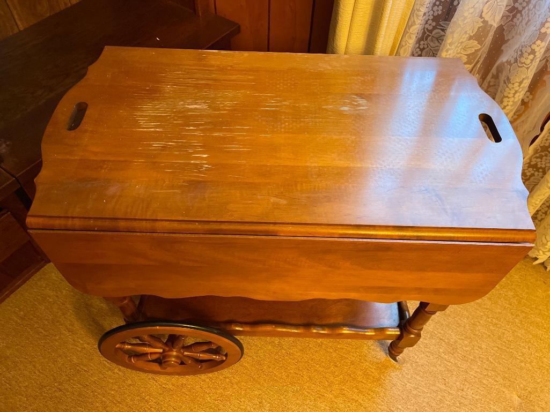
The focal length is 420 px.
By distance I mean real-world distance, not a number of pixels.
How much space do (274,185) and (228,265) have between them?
170 millimetres

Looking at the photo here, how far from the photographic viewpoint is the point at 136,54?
100 cm

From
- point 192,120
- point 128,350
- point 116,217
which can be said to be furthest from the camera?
point 128,350

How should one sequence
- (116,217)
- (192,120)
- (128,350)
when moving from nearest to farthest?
(116,217)
(192,120)
(128,350)

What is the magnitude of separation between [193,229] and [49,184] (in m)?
0.28

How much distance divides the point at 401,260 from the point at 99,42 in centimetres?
117

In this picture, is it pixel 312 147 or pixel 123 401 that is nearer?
pixel 312 147

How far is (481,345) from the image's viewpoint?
1.27 m

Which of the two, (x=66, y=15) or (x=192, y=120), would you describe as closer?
(x=192, y=120)

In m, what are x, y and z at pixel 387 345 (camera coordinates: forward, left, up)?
(1.27, -0.34, -0.43)

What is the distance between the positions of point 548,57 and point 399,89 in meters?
0.48

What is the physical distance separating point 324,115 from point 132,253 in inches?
18.7

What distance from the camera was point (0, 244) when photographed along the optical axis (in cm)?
117

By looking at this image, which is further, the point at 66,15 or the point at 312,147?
the point at 66,15

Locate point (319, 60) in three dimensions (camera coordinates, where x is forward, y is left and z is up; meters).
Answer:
(1.00, -0.11, 0.35)

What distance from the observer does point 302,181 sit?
2.50ft

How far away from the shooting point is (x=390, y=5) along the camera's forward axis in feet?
3.57

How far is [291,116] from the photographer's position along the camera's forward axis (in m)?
0.88

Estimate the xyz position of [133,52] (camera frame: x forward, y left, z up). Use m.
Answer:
(1.00, 0.34, 0.37)

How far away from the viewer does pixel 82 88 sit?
0.90 m

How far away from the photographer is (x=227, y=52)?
1.01 metres

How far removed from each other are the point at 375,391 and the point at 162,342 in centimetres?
61

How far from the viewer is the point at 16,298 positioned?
1.32 m
